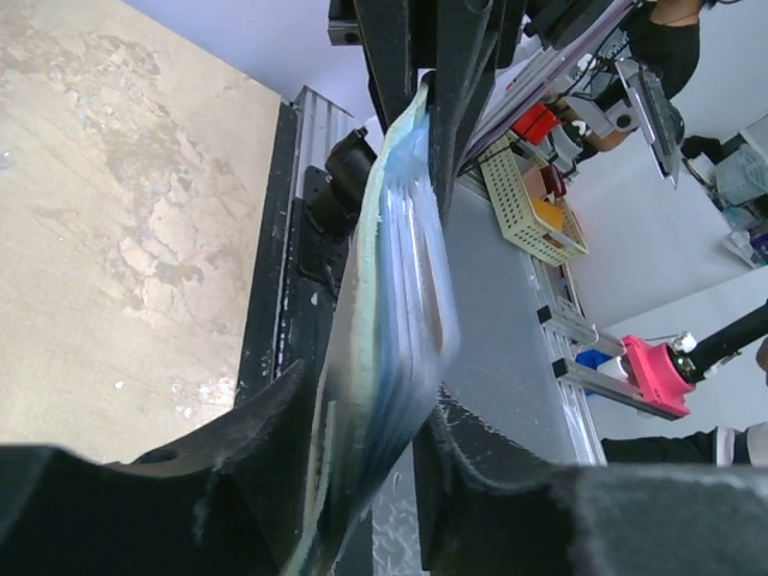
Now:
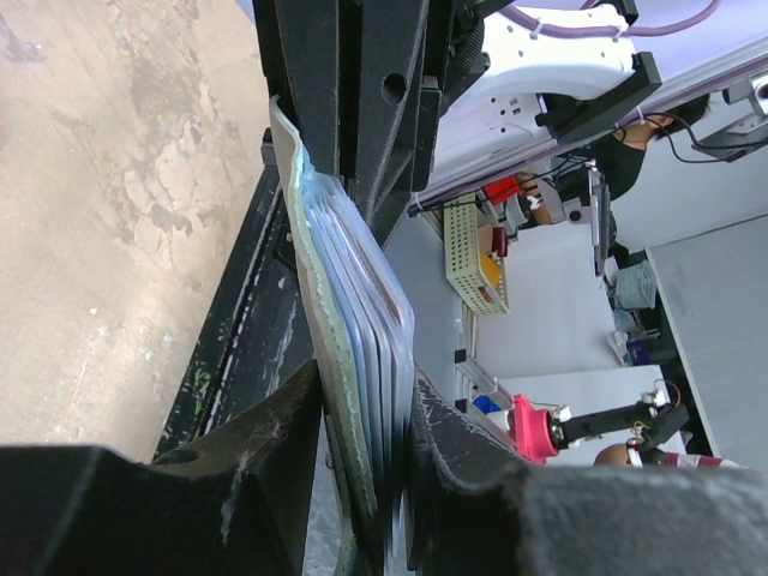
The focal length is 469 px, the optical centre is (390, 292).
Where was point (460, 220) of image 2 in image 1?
[500, 173]
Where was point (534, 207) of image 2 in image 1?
[585, 131]
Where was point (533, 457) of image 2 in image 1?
[666, 400]
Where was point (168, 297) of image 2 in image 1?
[194, 348]
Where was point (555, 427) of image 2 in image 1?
[681, 360]
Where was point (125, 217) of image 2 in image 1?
[130, 285]
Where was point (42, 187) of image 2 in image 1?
[40, 282]
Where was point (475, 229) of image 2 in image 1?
[519, 177]
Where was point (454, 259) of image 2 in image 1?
[506, 216]
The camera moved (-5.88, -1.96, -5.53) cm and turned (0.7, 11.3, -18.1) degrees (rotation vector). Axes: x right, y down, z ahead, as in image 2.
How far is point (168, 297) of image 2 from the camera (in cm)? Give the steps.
Same point in image 1: (194, 348)
Lens distortion: small
With the camera's turn undone = (194, 348) rotated by (-0.7, -11.3, 18.1) degrees = (65, 274)
Parallax in x = 65 - 168 = -103 px
Pixels from centre = 65 - 390 = -325 px
Depth = (focal length * move right - pixels from centre * move ahead) / parallax = (469 * (-5.88) - (-325) * (-5.53)) / (-103) = (-2757.72 - 1797.25) / (-103) = -4554.97 / (-103) = 44.2 cm
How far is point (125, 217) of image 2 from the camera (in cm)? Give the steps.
Same point in image 1: (130, 285)
Lens distortion: small
With the camera's turn undone = (130, 285) rotated by (-0.7, -11.3, 18.1) degrees = (12, 182)
Parallax in x = 12 - 125 = -113 px
Pixels from centre = 12 - 390 = -378 px
Depth = (focal length * move right - pixels from centre * move ahead) / parallax = (469 * (-5.88) - (-378) * (-5.53)) / (-113) = (-2757.72 - 2090.34) / (-113) = -4848.06 / (-113) = 42.9 cm
